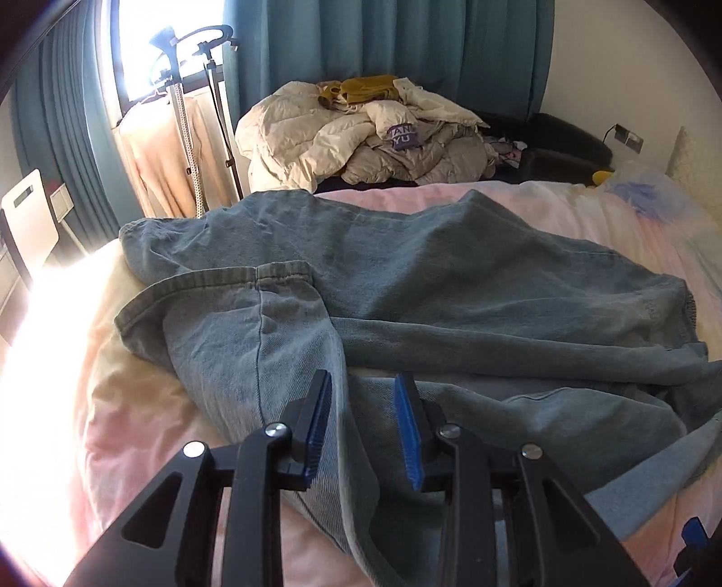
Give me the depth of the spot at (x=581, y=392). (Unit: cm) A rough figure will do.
about 17 cm
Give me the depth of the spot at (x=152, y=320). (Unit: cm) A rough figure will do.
about 21 cm
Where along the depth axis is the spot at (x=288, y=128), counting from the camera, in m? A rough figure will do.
about 0.70 m
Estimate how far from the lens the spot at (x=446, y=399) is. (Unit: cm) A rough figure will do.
about 17 cm
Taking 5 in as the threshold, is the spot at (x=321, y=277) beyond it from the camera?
yes
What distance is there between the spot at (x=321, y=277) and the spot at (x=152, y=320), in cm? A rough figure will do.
about 18 cm
